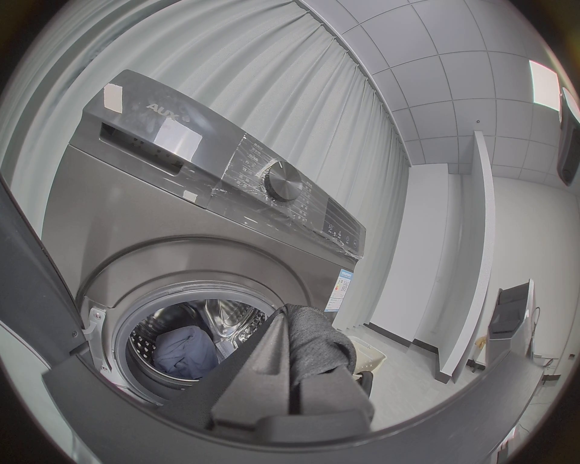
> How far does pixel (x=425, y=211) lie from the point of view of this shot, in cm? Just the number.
194.2
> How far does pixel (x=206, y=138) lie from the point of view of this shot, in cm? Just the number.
15.8
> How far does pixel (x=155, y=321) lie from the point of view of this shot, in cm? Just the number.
37.6
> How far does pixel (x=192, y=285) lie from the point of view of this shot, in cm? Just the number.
18.2
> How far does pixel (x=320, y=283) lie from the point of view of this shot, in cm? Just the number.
31.5
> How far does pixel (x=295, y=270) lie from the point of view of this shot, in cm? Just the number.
26.9
